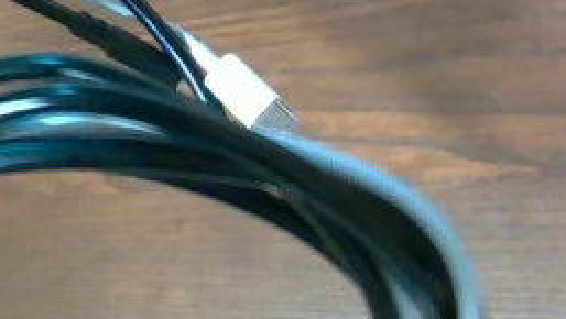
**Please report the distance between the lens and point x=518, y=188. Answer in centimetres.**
About 31.3 centimetres from the camera.

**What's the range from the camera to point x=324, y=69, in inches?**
Maybe 13.8 inches.

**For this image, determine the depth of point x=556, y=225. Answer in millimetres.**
Somewhere near 307 millimetres.

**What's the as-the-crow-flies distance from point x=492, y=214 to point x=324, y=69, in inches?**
The distance is about 3.8 inches.

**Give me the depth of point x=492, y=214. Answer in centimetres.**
31.5 centimetres from the camera.

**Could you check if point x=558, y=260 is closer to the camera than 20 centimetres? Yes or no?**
No

